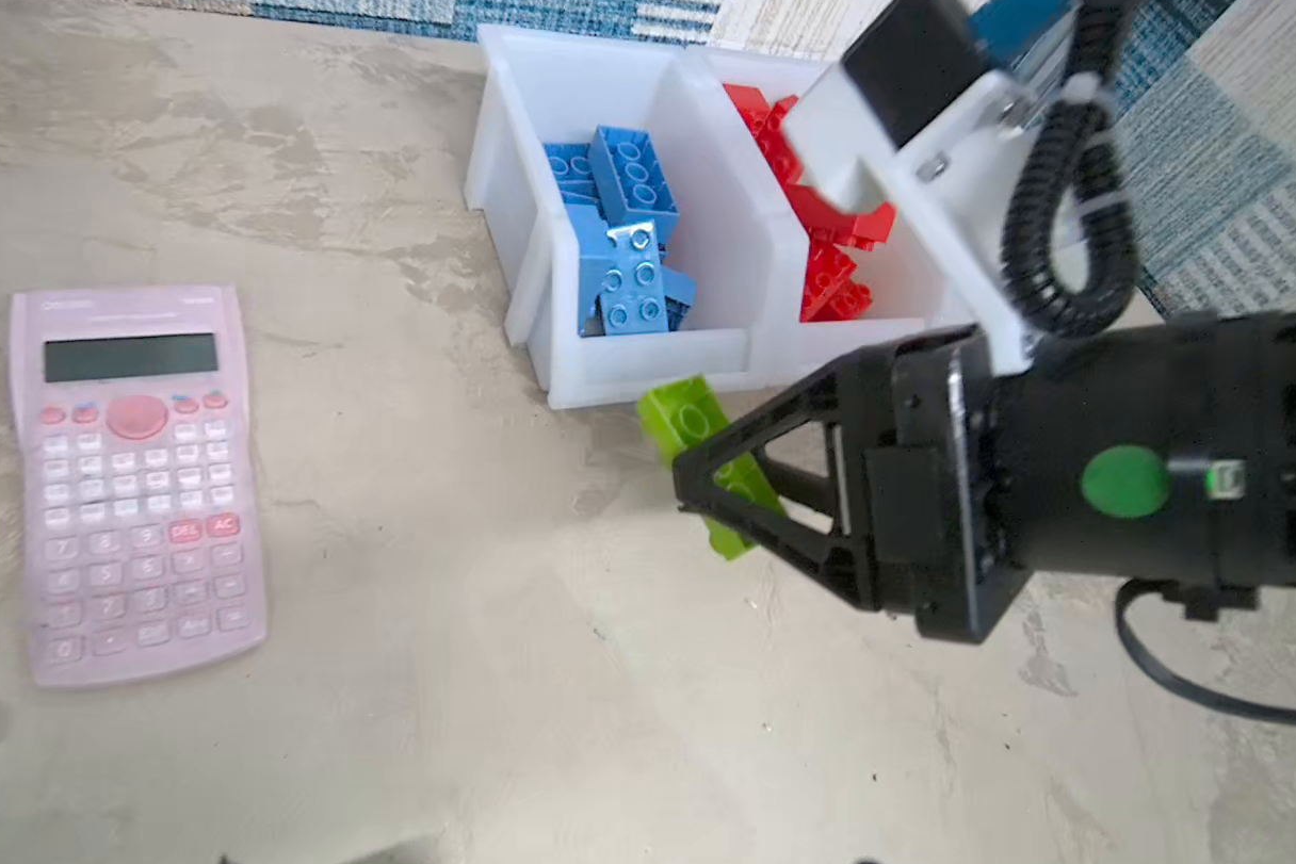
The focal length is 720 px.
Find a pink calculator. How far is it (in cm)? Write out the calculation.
Position in the image: (135, 477)
Opposite edges: (125, 288), (149, 678)
Apparent size = √((149 − 125)² + (678 − 288)²) = 391 px
Real size ≈ 15.2 cm
Depth = focal length × real size ÷ apparent size = 720 × 15.2 ÷ 391 = 28.0 cm
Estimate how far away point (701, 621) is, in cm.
32.0
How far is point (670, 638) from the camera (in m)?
0.311
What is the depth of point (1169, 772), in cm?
35.3
